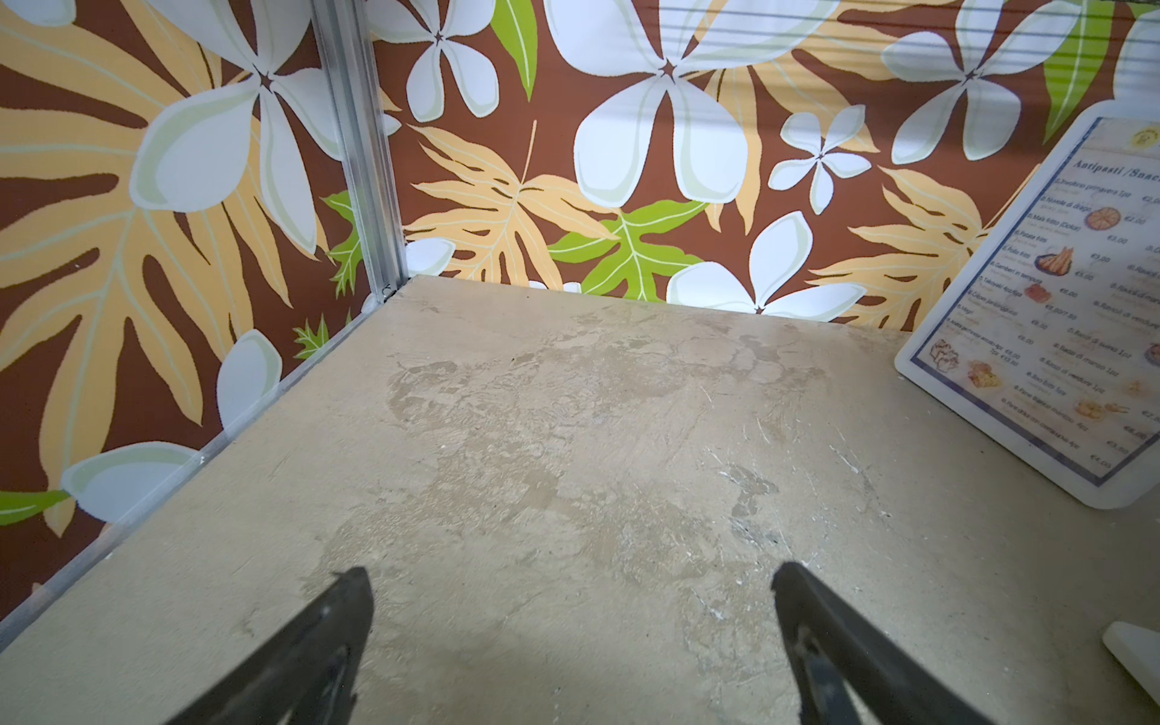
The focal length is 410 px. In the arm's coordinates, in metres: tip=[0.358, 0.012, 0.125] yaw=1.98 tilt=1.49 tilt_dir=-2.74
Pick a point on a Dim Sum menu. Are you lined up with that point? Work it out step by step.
Dim Sum menu: pixel (1045, 343)
Where the gripper would land if it went straight down: below the image
Gap right in the image: about 0.350 m
Gap up in the image: about 0.206 m
Image right, in the arm's axes = (cos(yaw), sin(yaw)) = (cos(1.98), sin(1.98)) = (-0.398, 0.917)
Image up, in the arm's axes = (-sin(yaw), cos(yaw)) = (-0.917, -0.398)
Move = gap right * image right + gap up * image up = 0.350 * (-0.398, 0.917) + 0.206 * (-0.917, -0.398) = (-0.328, 0.239) m
New position = tip + move = (0.358, 0.012) + (-0.328, 0.239) = (0.030, 0.251) m
Distance to move = sqrt((-0.328)^2 + 0.239^2) = 0.406 m
Lined up (within 0.02 m)? 0.406 >= 0.02, so no
